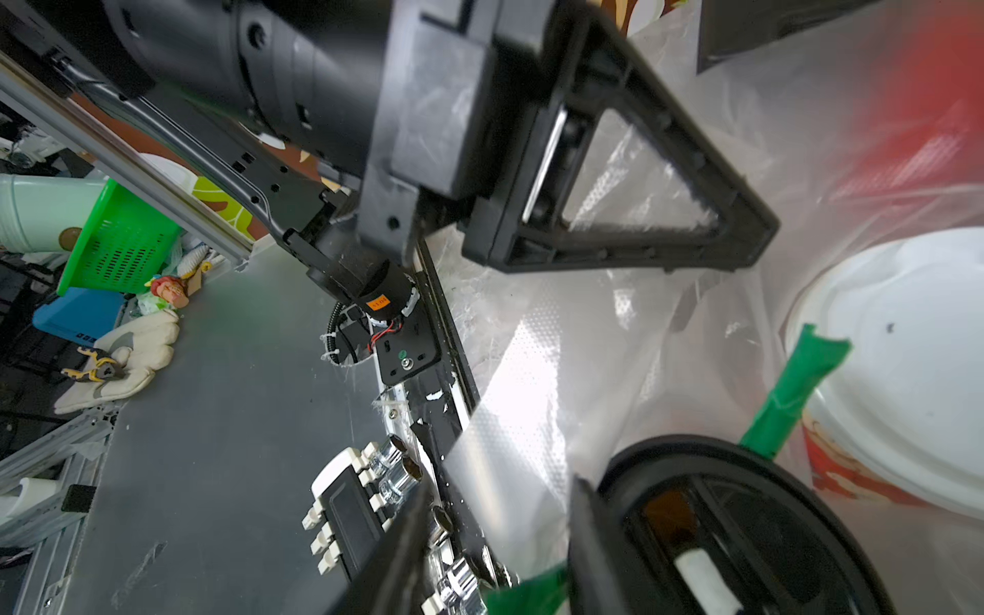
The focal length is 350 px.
In end-effector terms, how much left/right and up/down until the tool tip points at the white lid near (897, 406)? Answer: 4.9 inches right, 0.6 inches up.
What is the depth gap between the gripper fingertips and the white lid near (897, 406), along the approach direction only? Answer: 0.8 inches.
Vertical offset of the green straw near (818, 357) w.r.t. gripper axis, end-effector frame. Answer: 1.6 inches up.
How far must the arm move sideways so the gripper is aligned with the green straw near (818, 357)? Answer: 3.1 inches right.
Given the gripper's current pointing direction, how far ahead of the fingertips is the green straw near (818, 357)? Answer: 0.3 inches.
